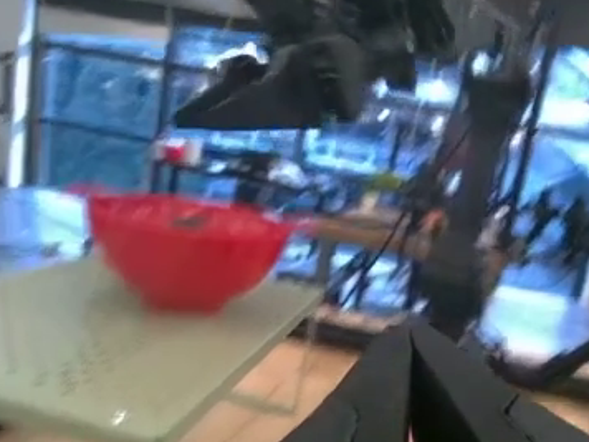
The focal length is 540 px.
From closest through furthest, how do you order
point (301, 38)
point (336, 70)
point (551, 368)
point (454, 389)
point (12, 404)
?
point (454, 389), point (12, 404), point (336, 70), point (301, 38), point (551, 368)

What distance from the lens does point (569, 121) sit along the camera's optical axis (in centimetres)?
397.6

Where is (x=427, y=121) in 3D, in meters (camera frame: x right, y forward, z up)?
(0.929, 3.675, 0.688)

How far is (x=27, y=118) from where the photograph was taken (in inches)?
193.34

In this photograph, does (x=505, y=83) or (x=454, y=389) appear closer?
(x=454, y=389)

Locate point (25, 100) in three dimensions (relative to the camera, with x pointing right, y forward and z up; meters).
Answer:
(-2.199, 4.818, 0.990)

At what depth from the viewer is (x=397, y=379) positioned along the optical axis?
0.076 m

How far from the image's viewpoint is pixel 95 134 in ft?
15.999

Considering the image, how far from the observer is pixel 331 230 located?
2.050m

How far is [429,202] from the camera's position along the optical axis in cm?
206.9

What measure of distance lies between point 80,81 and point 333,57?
4.947 metres

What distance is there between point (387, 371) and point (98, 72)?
5.159 m

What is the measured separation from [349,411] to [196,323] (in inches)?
13.22

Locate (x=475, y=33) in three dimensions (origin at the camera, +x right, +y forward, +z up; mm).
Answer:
(206, 599, 213)

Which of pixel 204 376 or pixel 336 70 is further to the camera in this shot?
pixel 336 70

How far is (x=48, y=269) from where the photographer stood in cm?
46.6

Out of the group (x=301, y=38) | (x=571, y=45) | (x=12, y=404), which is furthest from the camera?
(x=571, y=45)

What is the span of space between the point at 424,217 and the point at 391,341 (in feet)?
6.807

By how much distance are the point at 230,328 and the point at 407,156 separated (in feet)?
11.434

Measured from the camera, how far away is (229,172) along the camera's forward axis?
4.102m

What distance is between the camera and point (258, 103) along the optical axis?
1.213 ft

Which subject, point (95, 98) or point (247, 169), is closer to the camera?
point (247, 169)

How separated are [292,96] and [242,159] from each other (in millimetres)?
3768
